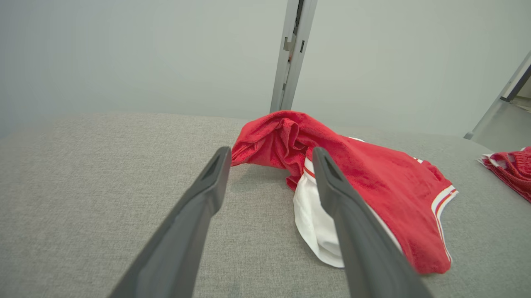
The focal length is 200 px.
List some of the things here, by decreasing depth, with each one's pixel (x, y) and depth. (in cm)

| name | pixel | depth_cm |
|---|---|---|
| folded red cloth | [260, 138] | 21.6 |
| red and white shirt | [317, 228] | 19.3 |

